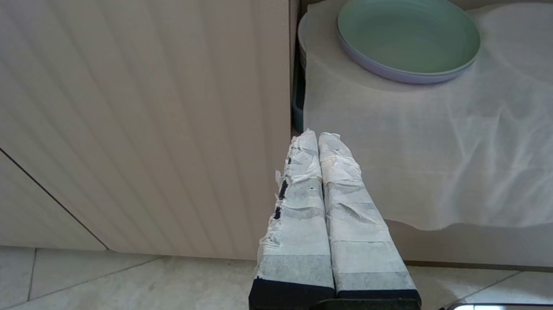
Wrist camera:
Estimate the camera's range to the ribbed cabinet door at (124, 104).
35.5 centimeters.

Between the spot at pixel (55, 244) and the spot at pixel (35, 23), which is further from where the shot was taken?
The spot at pixel (55, 244).

In this photo, does the spot at pixel (57, 117) lie less than 22 centimeters from the point the shot was taken from?
No.

